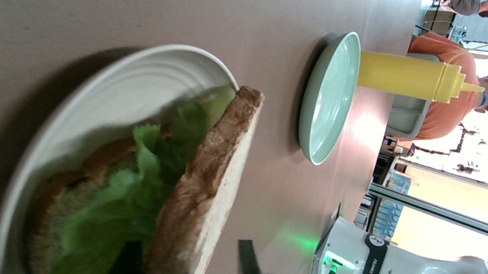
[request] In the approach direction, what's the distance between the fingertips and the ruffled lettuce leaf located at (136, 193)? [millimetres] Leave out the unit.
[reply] 32
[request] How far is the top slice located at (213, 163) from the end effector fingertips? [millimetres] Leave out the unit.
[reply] 49
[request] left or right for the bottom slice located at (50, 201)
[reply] left
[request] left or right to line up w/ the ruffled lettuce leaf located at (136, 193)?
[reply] left
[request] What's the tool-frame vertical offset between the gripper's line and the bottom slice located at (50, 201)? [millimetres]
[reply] up 29
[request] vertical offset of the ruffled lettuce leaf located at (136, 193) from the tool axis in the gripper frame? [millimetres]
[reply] up 24
